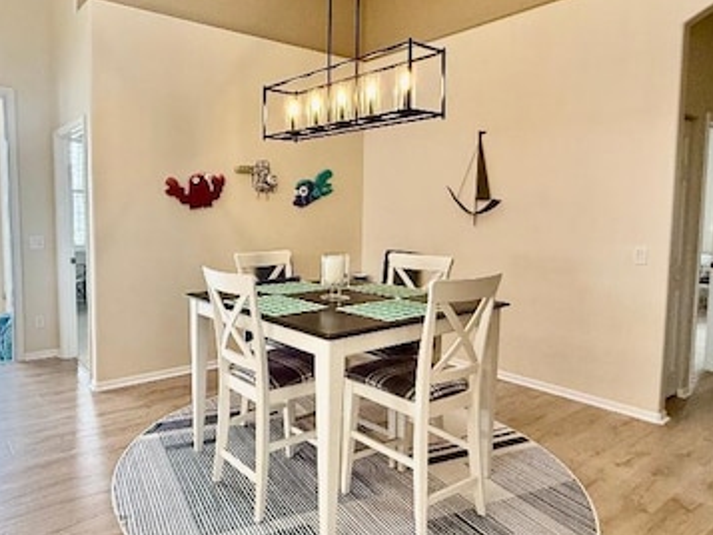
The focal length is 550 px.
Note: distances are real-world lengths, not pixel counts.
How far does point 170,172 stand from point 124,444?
6.69ft

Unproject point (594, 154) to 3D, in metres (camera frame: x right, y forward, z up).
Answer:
(1.57, 4.04, 0.78)

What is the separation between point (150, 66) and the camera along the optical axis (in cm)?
386

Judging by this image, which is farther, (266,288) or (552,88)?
(552,88)

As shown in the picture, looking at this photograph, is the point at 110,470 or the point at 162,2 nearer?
the point at 110,470

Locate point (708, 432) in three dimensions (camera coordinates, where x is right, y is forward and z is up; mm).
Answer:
(2098, 3821, -1004)

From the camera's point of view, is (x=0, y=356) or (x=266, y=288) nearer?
(x=266, y=288)

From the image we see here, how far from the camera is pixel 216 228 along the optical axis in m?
4.39

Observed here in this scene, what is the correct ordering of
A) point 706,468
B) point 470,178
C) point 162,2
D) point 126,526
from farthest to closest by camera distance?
point 470,178 > point 162,2 > point 706,468 > point 126,526

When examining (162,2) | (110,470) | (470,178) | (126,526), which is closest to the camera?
(126,526)

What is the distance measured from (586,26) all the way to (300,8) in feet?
7.83

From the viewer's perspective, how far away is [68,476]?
8.68 feet

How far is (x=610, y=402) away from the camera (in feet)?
13.4

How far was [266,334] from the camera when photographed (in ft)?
8.11

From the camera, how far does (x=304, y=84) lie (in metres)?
4.83

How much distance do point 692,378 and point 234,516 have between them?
378 cm

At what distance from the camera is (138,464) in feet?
9.29

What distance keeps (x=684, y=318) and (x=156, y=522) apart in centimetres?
388

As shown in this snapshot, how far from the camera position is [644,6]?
3745mm

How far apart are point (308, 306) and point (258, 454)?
72 cm

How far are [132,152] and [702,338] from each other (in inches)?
220

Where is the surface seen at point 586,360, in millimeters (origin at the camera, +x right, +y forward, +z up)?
(1547, 4186, -641)

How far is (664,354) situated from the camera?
3875mm
